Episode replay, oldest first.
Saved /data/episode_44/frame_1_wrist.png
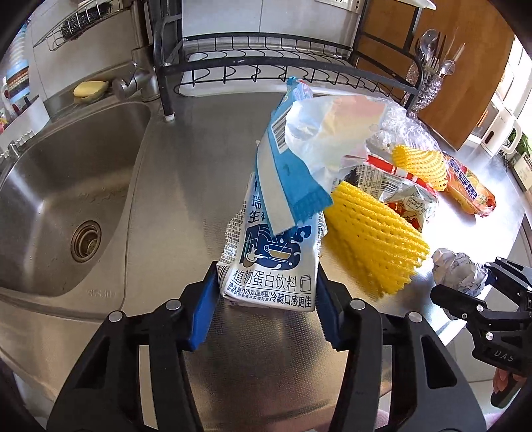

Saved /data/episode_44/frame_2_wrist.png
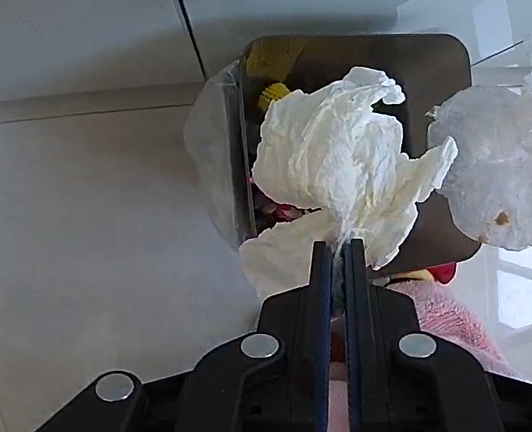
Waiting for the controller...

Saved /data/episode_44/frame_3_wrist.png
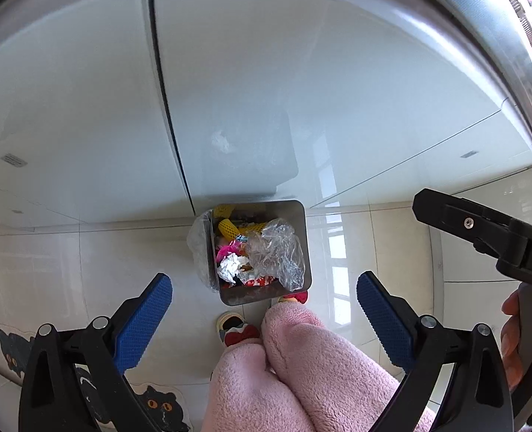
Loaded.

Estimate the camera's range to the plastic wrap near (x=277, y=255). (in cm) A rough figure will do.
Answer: about 47 centimetres
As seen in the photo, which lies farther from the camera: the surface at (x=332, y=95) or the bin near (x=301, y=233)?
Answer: the bin near (x=301, y=233)
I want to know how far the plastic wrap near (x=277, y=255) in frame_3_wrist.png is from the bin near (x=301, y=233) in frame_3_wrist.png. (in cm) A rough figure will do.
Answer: about 7 centimetres
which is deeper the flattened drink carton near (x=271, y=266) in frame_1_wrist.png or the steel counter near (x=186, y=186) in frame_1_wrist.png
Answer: the steel counter
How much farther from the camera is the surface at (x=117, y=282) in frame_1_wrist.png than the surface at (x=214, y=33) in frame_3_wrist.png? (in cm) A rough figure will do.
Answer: 3 centimetres
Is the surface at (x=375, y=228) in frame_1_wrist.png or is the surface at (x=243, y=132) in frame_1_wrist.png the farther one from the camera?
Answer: the surface at (x=243, y=132) in frame_1_wrist.png
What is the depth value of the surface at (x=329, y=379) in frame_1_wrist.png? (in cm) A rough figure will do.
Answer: about 10 centimetres
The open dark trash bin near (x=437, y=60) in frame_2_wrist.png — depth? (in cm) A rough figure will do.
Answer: about 36 centimetres
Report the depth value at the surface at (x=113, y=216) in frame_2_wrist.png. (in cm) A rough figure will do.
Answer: about 64 centimetres
